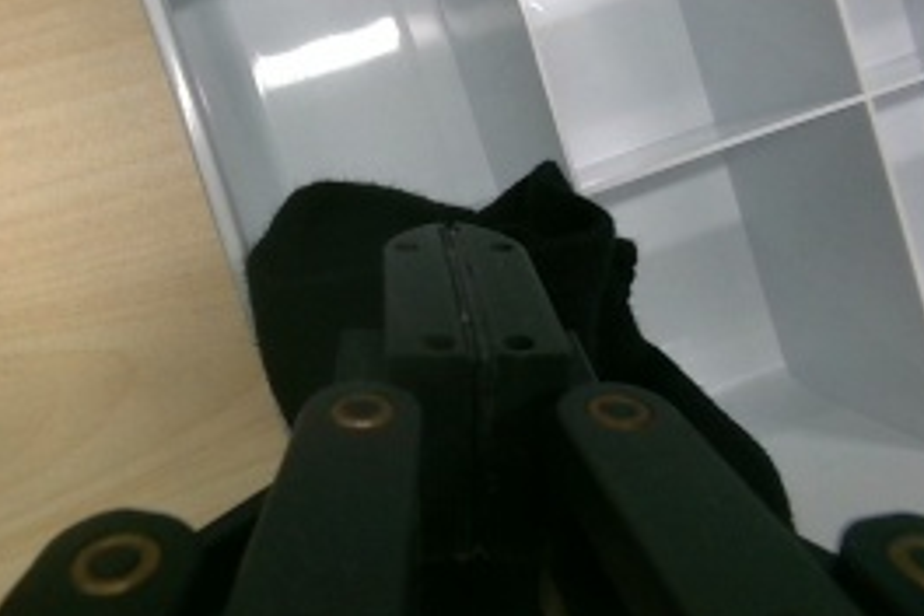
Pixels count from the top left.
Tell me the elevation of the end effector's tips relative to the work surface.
8 cm
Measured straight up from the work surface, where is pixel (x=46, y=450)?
0 cm
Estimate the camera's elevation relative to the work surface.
19 cm
